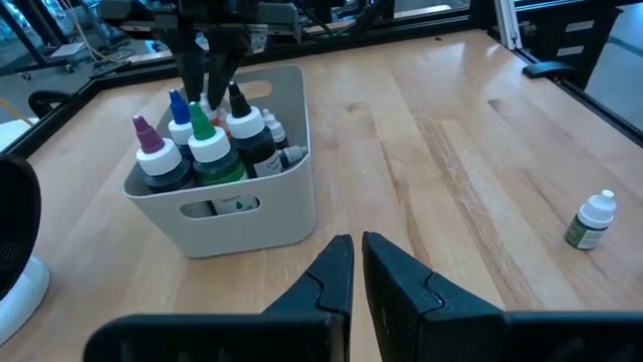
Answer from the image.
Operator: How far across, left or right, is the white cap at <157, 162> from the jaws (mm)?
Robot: left: 127 millimetres
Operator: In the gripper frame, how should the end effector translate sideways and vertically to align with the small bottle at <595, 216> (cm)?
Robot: right: 17.1 centimetres and down: 3.8 centimetres
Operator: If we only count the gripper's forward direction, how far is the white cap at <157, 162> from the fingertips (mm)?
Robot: roughly 121 millimetres
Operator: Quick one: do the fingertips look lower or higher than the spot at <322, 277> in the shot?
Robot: higher
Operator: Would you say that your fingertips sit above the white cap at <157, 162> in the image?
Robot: no
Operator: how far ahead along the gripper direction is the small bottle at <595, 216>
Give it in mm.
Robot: roughly 99 millimetres
